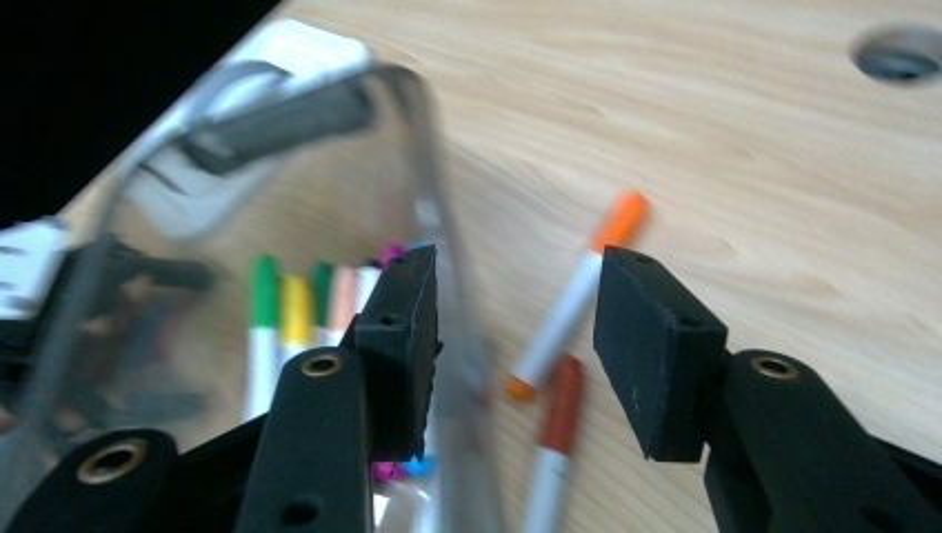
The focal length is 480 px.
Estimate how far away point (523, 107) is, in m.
0.354
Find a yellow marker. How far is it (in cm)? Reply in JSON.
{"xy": [296, 292], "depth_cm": 28.4}
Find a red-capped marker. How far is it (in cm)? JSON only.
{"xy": [558, 438], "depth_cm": 22.6}
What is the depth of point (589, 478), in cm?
22.7
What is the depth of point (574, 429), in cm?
23.2
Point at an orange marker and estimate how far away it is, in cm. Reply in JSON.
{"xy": [552, 338], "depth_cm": 25.2}
